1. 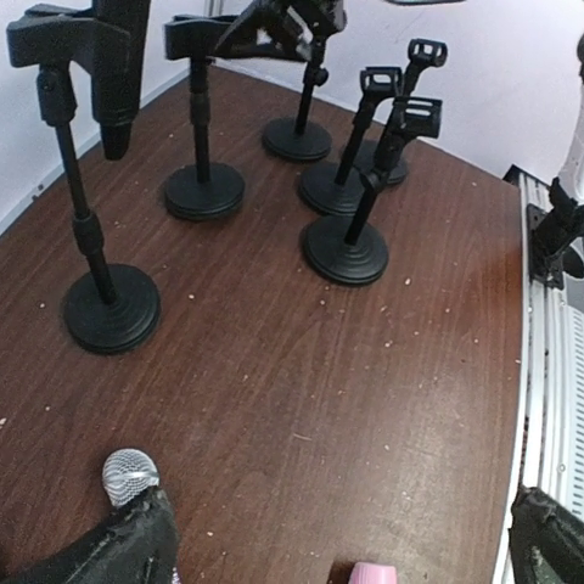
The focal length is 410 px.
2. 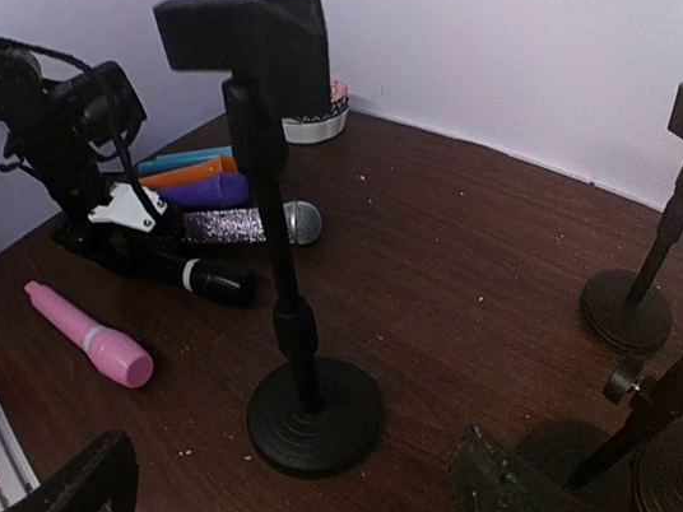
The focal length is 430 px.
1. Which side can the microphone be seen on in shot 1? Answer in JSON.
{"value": "left"}
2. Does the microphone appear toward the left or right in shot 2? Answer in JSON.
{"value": "left"}
